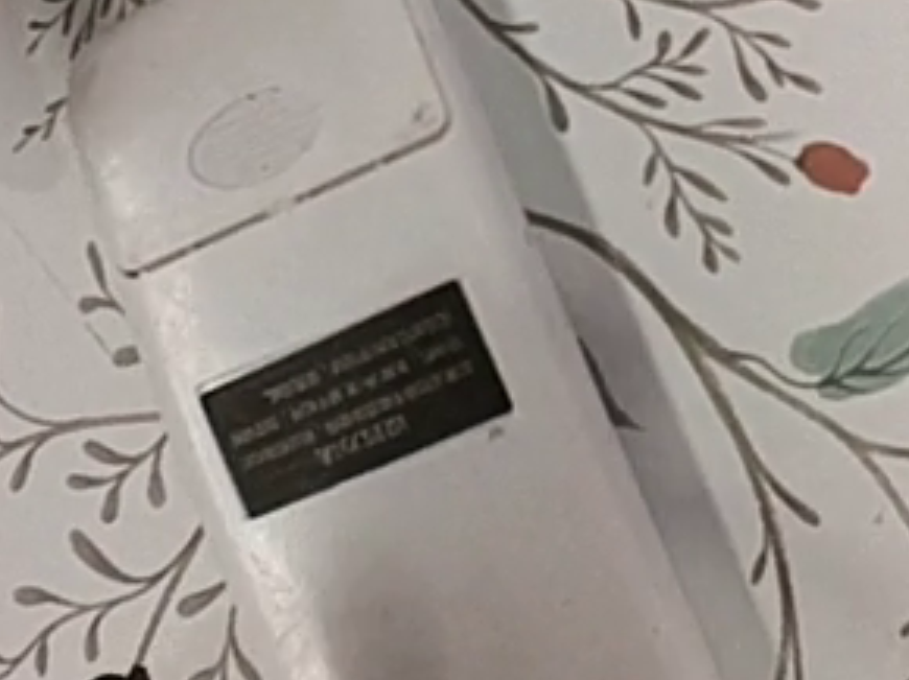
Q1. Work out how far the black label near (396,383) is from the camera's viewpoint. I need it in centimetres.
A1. 12 cm.

